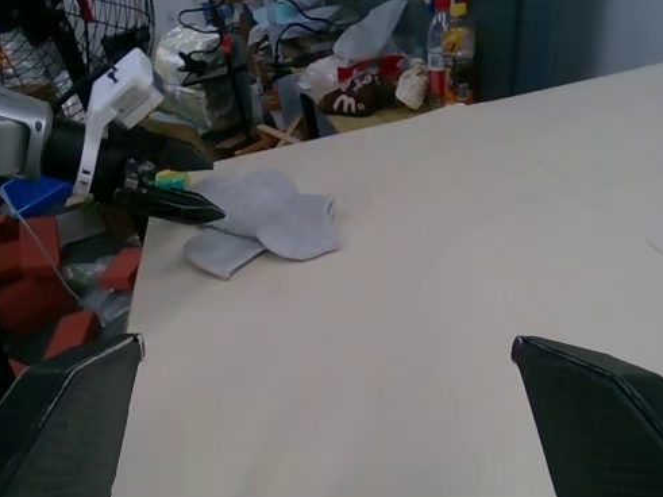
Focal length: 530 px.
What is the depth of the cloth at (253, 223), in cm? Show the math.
Real size ≈ 12.2 cm
Endpoints: (204, 230), (333, 214)
Apparent size = √((333 − 204)² + (230 − 214)²) = 130 px
Distance from the camera = focal length × real size ÷ apparent size = 530 × 12.2 ÷ 130 = 49.7 cm
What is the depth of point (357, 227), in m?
0.45
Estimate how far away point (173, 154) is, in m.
0.48
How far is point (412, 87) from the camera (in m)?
1.03
